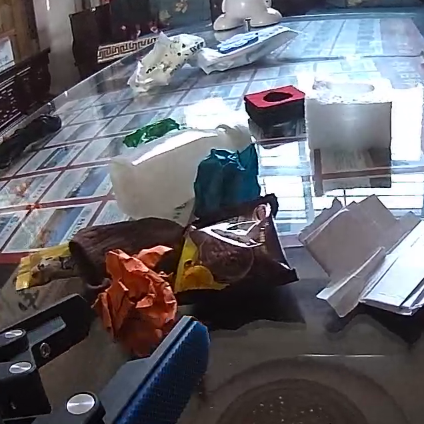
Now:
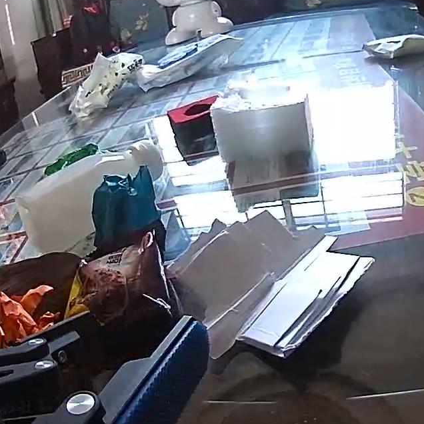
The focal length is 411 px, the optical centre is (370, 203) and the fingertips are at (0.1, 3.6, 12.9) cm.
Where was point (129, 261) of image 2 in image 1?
[246, 229]
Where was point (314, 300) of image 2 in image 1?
out of view
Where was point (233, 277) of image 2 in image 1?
[353, 249]
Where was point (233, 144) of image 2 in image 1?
[322, 133]
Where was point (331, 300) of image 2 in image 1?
out of view
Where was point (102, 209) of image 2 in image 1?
[207, 180]
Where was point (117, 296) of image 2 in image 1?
[241, 259]
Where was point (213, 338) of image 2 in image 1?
[339, 299]
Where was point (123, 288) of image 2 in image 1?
[248, 252]
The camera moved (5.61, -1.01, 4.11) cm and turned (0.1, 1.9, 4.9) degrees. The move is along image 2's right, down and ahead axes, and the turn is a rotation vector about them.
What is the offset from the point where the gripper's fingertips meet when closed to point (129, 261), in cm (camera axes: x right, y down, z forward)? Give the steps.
Same point in image 1: (246, 229)
Lens distortion: too large to triangulate
Depth by eye ≈ 20.7 cm
Right of the camera ≈ -14.0 cm
Down from the camera ≈ 3.4 cm
From the fingertips = (right, down, depth) - fingertips = (-14.0, 3.4, 20.7) - (0.1, 3.6, 12.9) = (-14.1, -0.2, 7.8) cm
Between the fingers? no
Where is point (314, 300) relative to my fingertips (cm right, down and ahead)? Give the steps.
Same point in image 1: out of view, so can't triangulate
Depth by eye ≈ 19.1 cm
Right of the camera = (x - centre x) * depth / focal length = (314 - 370) * 19.1 / 411 = -2.6 cm
Down from the camera = (y - centre y) * depth / focal length = (300 - 203) * 19.1 / 411 = 4.5 cm
From the fingertips = (right, down, depth) - fingertips = (-2.6, 4.5, 19.1) - (0.1, 3.6, 12.9) = (-2.7, 0.9, 6.2) cm
Between the fingers? no
